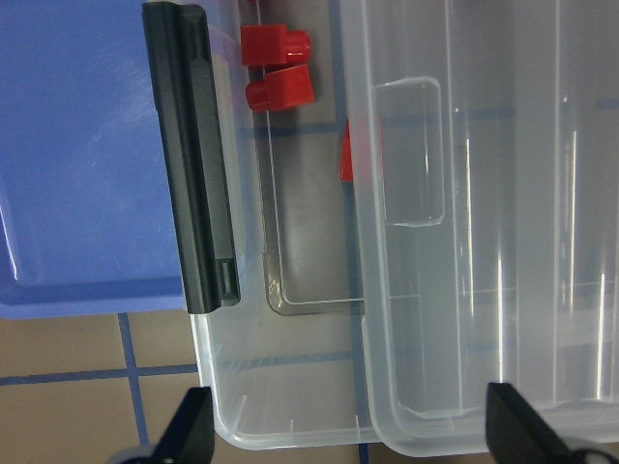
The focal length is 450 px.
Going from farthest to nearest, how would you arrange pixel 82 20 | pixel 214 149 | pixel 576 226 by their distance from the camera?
pixel 576 226 > pixel 82 20 > pixel 214 149

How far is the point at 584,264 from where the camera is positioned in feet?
1.465

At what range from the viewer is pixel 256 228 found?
0.430 metres

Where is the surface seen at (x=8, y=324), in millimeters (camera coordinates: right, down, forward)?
(-313, 93, 460)

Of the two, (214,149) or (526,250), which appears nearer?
(214,149)

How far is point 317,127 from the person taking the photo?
41.9cm

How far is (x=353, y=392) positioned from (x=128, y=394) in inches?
9.45

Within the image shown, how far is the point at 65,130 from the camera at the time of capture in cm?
41.9

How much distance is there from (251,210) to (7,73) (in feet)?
0.836

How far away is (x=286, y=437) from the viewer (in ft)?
0.996

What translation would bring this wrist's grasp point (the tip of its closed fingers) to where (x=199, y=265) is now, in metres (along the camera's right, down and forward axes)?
(-0.079, -0.039, 0.106)

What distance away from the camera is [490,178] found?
430 millimetres

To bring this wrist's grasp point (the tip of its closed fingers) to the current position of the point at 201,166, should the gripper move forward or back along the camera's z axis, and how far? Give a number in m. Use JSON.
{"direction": "forward", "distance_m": 0.097}

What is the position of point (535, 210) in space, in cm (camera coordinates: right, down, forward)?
(21.7, -2.3, 43.6)

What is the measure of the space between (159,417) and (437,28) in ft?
1.572

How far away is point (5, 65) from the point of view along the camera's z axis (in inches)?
15.99

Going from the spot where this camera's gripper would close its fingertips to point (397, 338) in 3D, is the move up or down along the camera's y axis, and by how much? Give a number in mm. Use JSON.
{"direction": "down", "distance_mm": 51}

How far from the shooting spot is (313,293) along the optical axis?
1.485 ft

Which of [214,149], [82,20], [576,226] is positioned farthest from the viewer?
[576,226]

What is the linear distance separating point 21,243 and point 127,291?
11.6 cm

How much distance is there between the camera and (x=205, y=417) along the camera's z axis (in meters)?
0.136

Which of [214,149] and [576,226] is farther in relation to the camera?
[576,226]

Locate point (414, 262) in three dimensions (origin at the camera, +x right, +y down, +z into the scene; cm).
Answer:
(10.2, 2.8, 44.7)

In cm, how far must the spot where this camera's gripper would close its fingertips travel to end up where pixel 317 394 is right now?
33.5

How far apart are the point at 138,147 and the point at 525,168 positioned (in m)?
0.367

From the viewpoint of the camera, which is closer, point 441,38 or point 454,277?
point 441,38

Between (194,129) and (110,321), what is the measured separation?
0.953 ft
